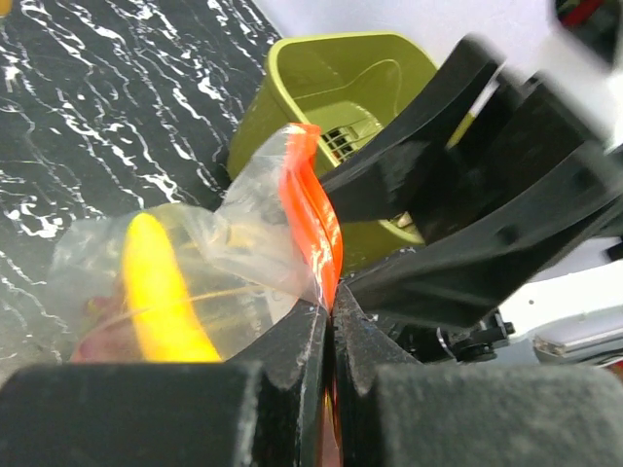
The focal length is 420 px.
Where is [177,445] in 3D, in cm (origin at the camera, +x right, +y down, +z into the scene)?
(-1.0, 1.6, 3.2)

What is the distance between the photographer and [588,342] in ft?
2.165

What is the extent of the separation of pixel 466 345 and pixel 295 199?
1.452ft

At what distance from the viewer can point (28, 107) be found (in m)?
0.448

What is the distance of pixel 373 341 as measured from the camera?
0.090 metres

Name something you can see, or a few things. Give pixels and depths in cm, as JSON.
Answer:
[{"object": "orange-red zipper", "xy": [312, 219], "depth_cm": 13.1}]

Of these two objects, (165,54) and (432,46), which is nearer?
(165,54)

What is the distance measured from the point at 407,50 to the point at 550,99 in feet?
1.845

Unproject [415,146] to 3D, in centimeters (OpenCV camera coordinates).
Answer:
(4.9, -4.1, 19.7)

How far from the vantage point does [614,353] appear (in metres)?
0.626

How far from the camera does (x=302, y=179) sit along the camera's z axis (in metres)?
0.140

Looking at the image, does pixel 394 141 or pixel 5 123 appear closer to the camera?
pixel 394 141

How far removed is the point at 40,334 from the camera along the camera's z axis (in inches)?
14.23

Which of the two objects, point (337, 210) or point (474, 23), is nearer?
point (337, 210)

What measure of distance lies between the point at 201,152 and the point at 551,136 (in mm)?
455

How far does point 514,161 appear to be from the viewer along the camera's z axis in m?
0.180

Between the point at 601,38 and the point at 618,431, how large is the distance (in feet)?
0.588

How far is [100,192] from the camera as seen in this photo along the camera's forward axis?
449mm
